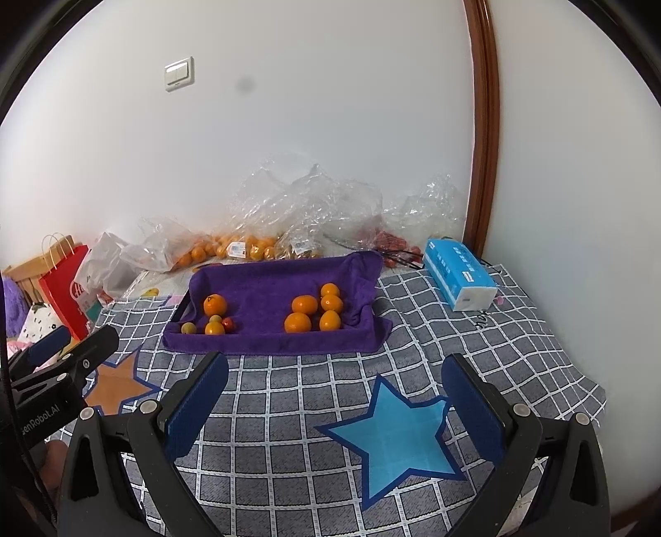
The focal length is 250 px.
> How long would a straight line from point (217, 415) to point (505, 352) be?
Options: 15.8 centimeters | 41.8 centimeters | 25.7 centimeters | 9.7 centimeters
41.8 centimeters
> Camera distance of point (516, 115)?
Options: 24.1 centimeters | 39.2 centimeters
39.2 centimeters
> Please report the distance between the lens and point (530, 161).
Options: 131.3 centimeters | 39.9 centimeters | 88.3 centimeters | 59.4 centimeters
39.9 centimeters
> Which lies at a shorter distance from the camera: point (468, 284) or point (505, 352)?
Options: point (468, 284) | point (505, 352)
point (505, 352)
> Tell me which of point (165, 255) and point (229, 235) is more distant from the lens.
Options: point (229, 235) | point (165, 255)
point (229, 235)
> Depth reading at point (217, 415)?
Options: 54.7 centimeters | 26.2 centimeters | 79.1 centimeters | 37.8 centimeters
26.2 centimeters
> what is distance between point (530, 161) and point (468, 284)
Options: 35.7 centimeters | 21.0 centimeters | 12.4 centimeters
35.7 centimeters
